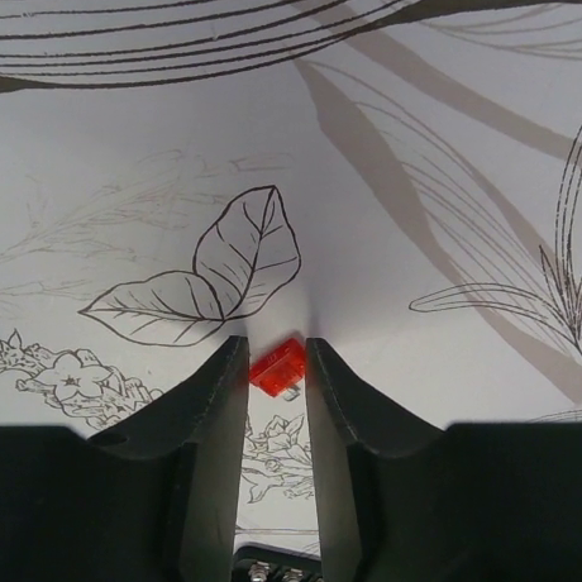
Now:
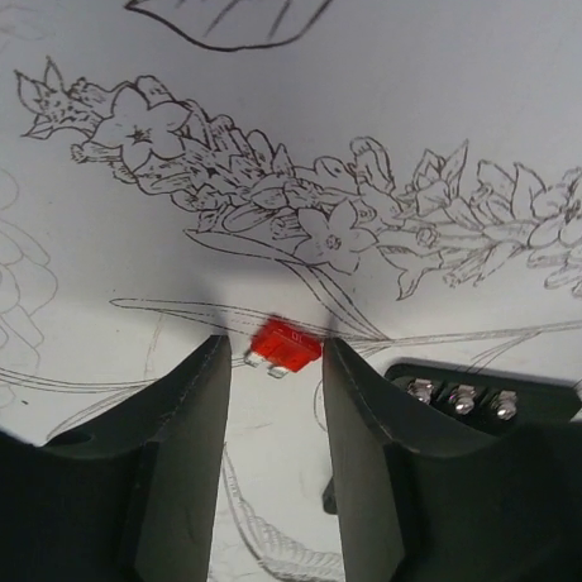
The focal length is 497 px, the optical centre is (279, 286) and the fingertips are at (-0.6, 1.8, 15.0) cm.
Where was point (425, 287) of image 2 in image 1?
[270, 497]
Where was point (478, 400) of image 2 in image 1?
out of view
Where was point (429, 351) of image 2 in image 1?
[271, 539]
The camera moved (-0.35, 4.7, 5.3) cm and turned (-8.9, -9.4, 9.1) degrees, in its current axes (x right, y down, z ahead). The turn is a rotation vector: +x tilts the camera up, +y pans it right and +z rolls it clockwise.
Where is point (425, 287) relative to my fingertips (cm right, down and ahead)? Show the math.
In image 1: (270, 497)
Lens distortion: small
With the camera's turn undone = (270, 497) rotated by (8.9, 9.4, -9.1) degrees = (377, 406)
Disparity in y = 406 - 287 = 119 px
Pixels from centre = 406 - 286 = 120 px
Depth = (focal length * move down - pixels from centre * move ahead) / disparity = (497 * 4.7 - 120 * 5.3) / 119 = (2335.9 - 636) / 119 = 1699.9 / 119 = 14.3 cm
Right of the camera = (x - centre x) * depth / focal length = (425 - 279) * 14.3 / 497 = 4.2 cm
Down from the camera = (y - centre y) * depth / focal length = (287 - 286) * 14.3 / 497 = 0.0 cm
Offset = (right, down, depth) - fingertips = (4.2, 0.0, 14.3) - (-0.6, 1.8, 15.0) = (4.8, -1.8, -0.7) cm
If I closed now, would that point be between the fingertips? maybe
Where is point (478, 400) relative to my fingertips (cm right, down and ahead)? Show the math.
In image 1: out of view, so can't triangulate
Depth ≈ 16.2 cm
Right of the camera = (x - centre x) * depth / focal length = (478 - 279) * 16.2 / 497 = 6.5 cm
Down from the camera = (y - centre y) * depth / focal length = (400 - 286) * 16.2 / 497 = 3.7 cm
Offset = (right, down, depth) - fingertips = (6.5, 3.7, 16.2) - (-0.6, 1.8, 15.0) = (7.1, 1.9, 1.2) cm
If I closed now, would that point be between the fingertips? no
